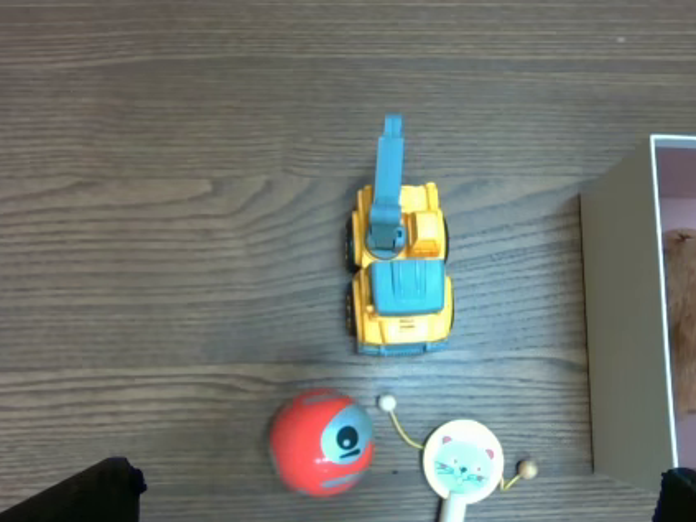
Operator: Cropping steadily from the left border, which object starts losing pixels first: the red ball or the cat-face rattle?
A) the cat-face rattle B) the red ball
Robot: B
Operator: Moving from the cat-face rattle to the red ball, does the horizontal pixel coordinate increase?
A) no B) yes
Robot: A
